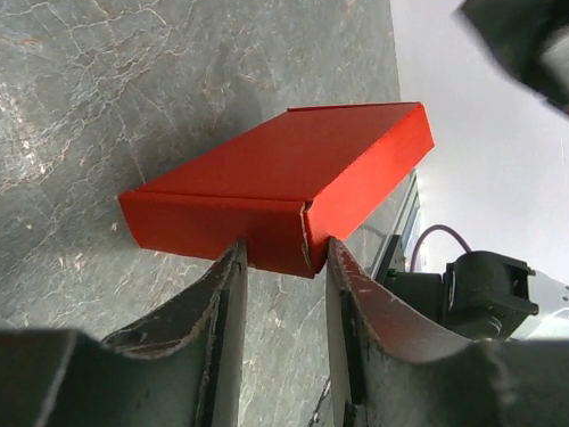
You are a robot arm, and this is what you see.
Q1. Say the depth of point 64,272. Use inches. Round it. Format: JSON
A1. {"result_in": 6}

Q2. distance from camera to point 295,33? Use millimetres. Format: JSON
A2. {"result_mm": 318}

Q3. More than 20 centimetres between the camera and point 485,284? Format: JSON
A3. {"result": true}

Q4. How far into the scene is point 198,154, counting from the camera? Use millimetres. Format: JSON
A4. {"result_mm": 215}

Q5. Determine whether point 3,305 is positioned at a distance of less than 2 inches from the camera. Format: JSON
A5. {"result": false}

